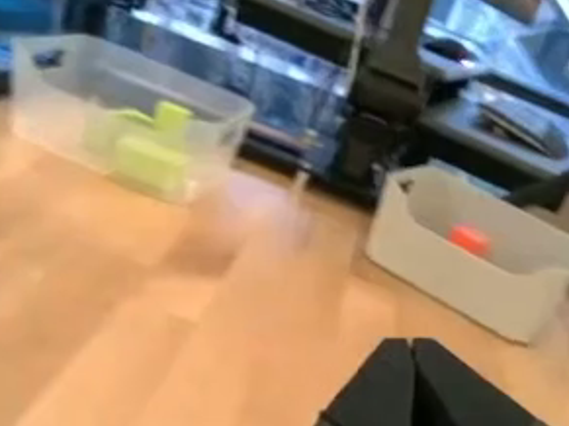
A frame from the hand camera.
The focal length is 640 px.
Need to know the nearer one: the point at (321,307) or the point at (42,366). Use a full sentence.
Of the point at (42,366) and the point at (321,307), the one nearer the lens is the point at (42,366).
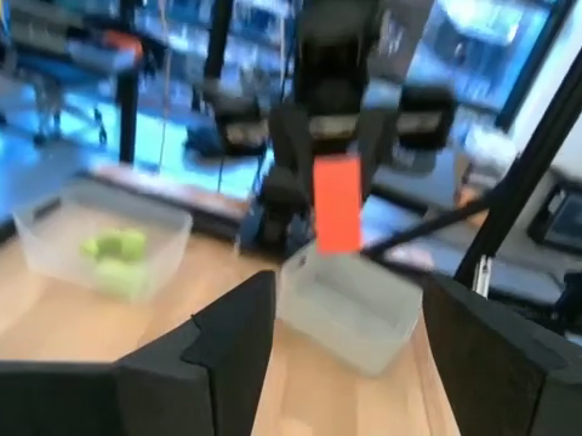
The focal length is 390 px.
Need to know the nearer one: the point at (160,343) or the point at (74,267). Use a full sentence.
Of the point at (74,267) and the point at (160,343), the one nearer the lens is the point at (160,343).
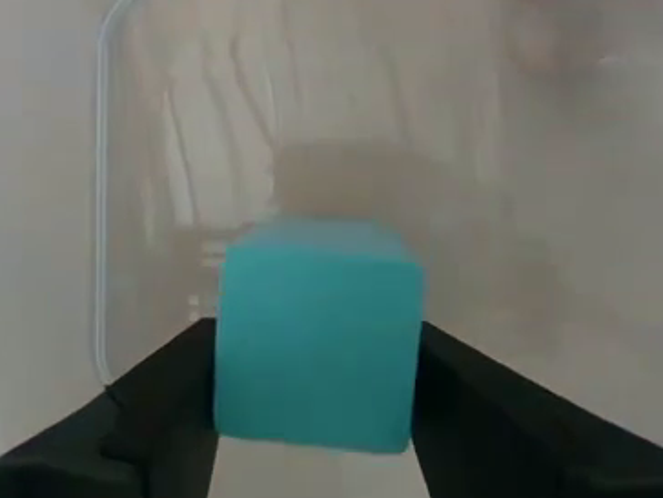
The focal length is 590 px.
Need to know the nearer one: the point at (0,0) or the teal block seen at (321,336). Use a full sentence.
Of the teal block seen at (321,336) and the point at (0,0), the one nearer the lens is the teal block seen at (321,336).
